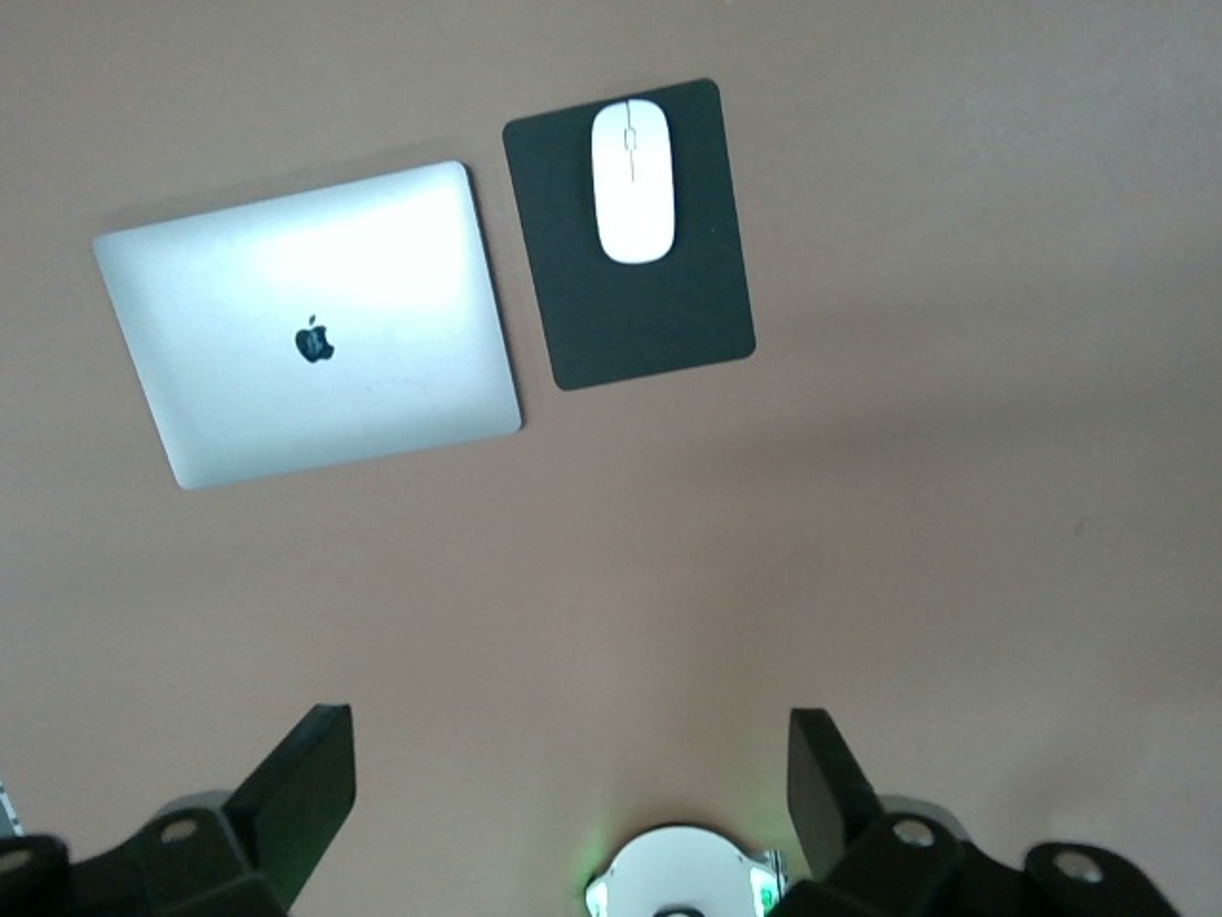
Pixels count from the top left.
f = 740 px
Say someone nudges the laptop straight away from the middle of the picture. Would it slide right or left?
left
Starting at the mouse and applying the offset to the laptop twice, on which side of the laptop do you land, left or right?
left
